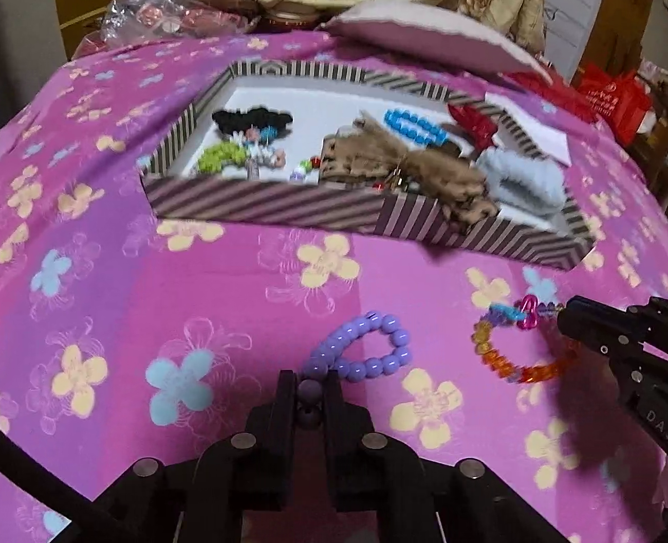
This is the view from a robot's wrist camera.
the point at <223, 307> vs the point at <83, 207> closest ... point at <223, 307>
the point at <184, 289> z-depth (cm) ... 16.1
line length the point at <83, 207> to the point at <131, 233> (cm) ... 6.6
the point at <131, 233> camera range (cm) ... 17.8
range to the point at <348, 202> (cm) ... 17.5
depth reading for the point at <105, 334> (cm) ... 13.7
the point at <124, 282> range from camera (cm) ... 15.7
the point at <124, 282> to the point at <348, 202> straight line (cm) ... 14.0
